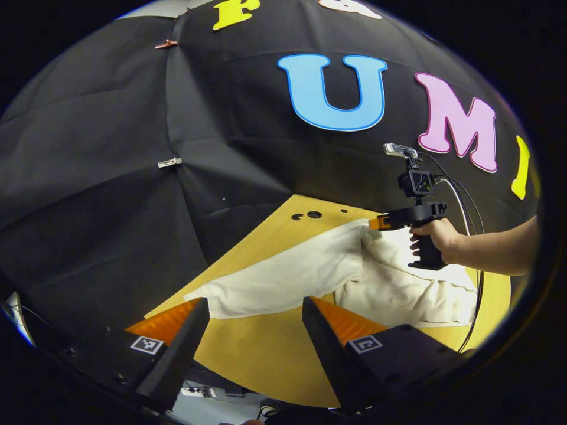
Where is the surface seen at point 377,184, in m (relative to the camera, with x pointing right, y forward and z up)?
(0.341, 0.615, 0.114)

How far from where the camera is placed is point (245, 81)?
1.711ft

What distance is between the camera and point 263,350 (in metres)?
0.251

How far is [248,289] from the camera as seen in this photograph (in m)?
0.379

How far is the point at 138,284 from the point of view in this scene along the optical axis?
55.0 centimetres

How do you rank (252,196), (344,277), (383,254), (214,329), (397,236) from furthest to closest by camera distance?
(252,196), (397,236), (383,254), (344,277), (214,329)

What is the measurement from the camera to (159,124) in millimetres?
509

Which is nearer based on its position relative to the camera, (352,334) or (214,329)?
(352,334)

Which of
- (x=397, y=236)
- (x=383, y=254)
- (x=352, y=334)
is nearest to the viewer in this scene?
(x=352, y=334)

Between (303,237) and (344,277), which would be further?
(303,237)

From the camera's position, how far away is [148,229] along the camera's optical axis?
0.577 meters

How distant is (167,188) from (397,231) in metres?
0.855

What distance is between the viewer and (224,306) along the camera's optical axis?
331 millimetres

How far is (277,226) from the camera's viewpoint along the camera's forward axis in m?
0.629

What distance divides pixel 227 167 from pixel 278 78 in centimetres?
45.8

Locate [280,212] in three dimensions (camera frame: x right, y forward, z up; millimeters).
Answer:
(-12, 721, 1)

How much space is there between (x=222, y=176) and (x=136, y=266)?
0.558 m

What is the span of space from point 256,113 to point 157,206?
542mm

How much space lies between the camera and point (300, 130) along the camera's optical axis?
0.593 metres

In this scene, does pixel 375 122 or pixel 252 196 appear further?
pixel 252 196

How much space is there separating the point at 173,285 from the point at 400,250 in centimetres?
91.3

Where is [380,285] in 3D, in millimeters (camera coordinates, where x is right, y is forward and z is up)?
(241, 385, -196)

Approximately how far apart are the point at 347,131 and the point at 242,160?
444 mm
